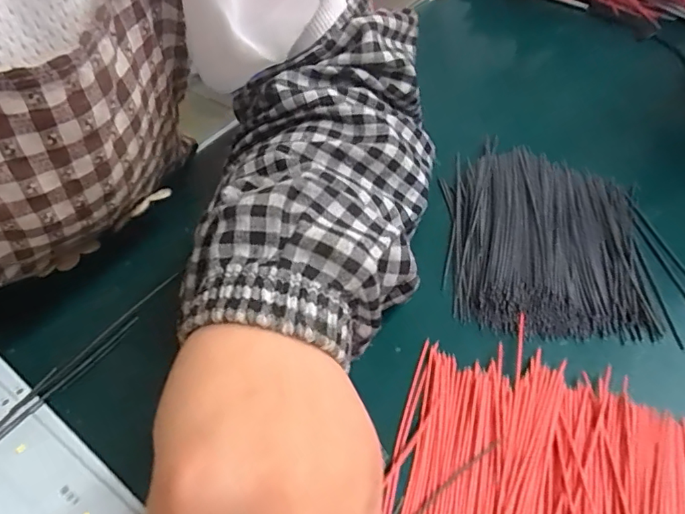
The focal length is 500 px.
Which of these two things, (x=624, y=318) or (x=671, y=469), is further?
(x=624, y=318)

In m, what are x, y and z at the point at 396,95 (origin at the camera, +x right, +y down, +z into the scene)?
(0.032, -0.095, 0.294)

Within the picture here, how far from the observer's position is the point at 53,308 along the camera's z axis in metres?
0.287

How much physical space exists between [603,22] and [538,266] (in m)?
0.360

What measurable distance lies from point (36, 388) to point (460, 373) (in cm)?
20.4

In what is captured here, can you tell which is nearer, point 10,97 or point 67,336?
point 10,97

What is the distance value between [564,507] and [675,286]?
14.5cm

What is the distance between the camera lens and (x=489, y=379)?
0.232m

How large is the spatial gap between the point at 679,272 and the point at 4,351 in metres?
0.361

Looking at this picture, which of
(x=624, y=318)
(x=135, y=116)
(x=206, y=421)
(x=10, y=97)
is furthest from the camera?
(x=624, y=318)

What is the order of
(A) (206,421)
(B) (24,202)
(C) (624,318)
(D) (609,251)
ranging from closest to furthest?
(A) (206,421) → (B) (24,202) → (C) (624,318) → (D) (609,251)

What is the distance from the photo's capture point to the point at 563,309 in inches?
9.98

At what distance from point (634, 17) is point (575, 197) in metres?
0.283

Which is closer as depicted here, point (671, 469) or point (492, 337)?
point (671, 469)

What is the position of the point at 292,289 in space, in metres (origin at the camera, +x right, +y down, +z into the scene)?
(-0.019, 0.012, 0.190)

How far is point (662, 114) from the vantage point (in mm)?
418

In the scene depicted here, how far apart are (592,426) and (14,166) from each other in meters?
0.251

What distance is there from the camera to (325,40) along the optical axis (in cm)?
28.0

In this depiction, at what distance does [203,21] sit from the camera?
22.3 centimetres

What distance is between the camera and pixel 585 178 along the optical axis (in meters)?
0.324

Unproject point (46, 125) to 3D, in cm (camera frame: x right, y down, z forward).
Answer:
(-10.6, -4.7, 18.0)

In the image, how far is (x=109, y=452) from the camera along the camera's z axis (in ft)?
0.742

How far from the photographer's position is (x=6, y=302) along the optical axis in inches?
11.28
